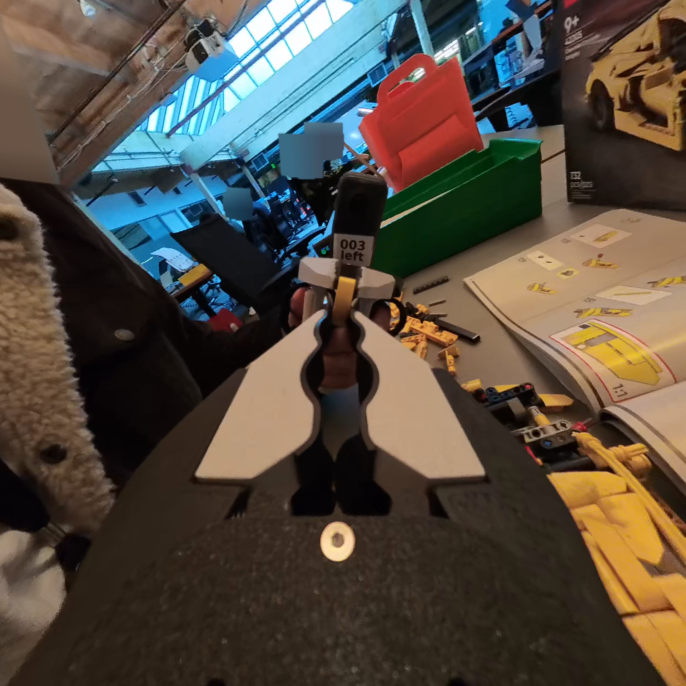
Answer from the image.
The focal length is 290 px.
(1) Who's closer to the camera, pixel 363,4 or pixel 185,372?
Solution: Pixel 185,372 is nearer.
(2) Who's closer to the camera, pixel 458,267 or pixel 134,329?
Solution: Pixel 134,329 is nearer.
(3) Who's closer to the camera, the set box located at 627,100 or pixel 475,170?
Solution: The set box located at 627,100 is nearer.
